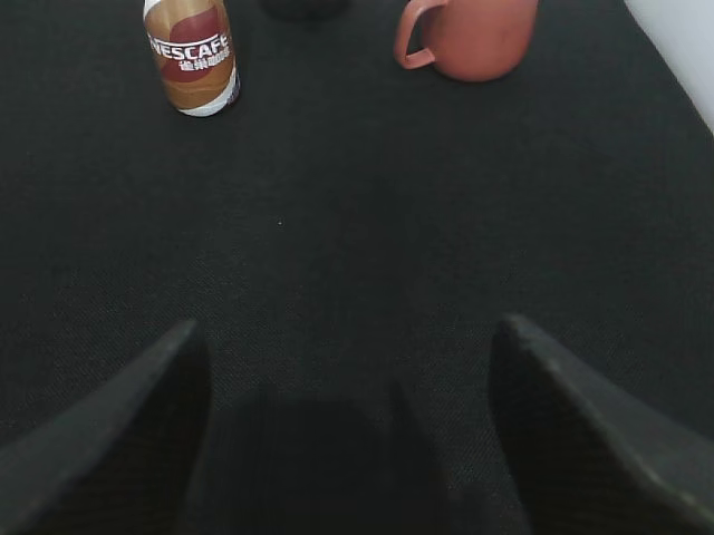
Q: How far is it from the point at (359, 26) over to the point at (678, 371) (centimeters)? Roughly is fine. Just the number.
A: 32
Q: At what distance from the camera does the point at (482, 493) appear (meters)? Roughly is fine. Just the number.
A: 0.22
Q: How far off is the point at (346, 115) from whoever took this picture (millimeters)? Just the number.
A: 359
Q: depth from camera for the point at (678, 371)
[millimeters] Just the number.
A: 255
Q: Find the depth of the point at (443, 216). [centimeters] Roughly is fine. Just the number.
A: 31
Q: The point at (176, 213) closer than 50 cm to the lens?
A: yes
